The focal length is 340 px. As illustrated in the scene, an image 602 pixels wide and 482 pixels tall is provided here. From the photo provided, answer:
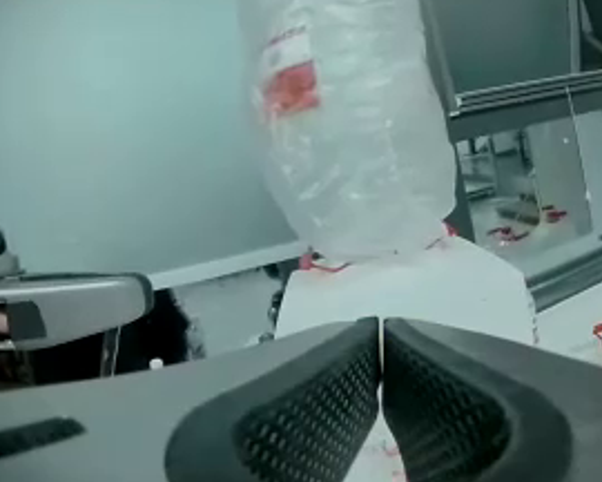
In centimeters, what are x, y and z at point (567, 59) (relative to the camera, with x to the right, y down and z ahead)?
(105.9, -68.6, 93.8)

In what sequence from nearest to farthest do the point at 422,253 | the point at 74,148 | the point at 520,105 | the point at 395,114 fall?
the point at 395,114 < the point at 422,253 < the point at 520,105 < the point at 74,148

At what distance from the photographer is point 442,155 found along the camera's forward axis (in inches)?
14.33

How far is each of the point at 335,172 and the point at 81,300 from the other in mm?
278

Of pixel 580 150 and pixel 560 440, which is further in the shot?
pixel 580 150

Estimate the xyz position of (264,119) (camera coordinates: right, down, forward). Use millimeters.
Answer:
(-49, -147, 403)

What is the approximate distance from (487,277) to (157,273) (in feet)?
3.279

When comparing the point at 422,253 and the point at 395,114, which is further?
the point at 422,253

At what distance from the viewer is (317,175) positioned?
15.27 inches

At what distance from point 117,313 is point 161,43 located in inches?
41.47

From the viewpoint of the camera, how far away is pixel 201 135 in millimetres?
1002

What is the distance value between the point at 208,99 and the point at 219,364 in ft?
3.395

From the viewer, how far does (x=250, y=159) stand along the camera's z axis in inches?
39.89

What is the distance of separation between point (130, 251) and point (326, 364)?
3.784 ft

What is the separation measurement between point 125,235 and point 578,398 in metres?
1.202

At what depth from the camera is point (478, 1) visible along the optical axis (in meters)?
0.874

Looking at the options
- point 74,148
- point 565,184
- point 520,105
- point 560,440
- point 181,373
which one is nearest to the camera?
point 560,440

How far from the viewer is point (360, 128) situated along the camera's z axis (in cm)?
35.8

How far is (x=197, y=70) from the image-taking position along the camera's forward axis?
958 mm

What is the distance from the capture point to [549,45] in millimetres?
921

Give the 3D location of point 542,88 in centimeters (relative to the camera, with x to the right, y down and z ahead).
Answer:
(78.4, -46.9, 83.3)

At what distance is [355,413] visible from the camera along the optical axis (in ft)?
0.333

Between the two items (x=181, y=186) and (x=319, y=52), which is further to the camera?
(x=181, y=186)
